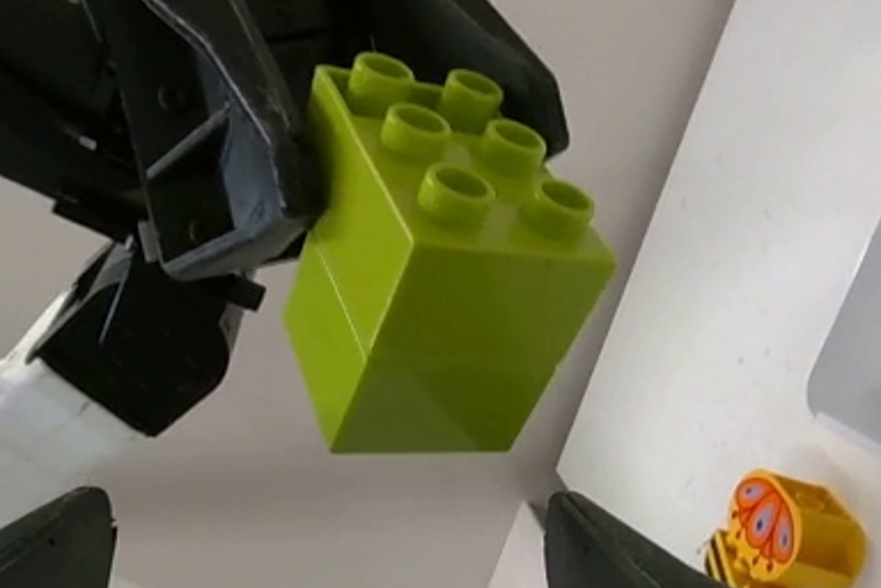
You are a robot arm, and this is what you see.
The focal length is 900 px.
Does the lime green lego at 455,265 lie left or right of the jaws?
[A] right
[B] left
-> A
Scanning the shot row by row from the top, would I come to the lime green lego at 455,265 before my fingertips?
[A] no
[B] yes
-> B
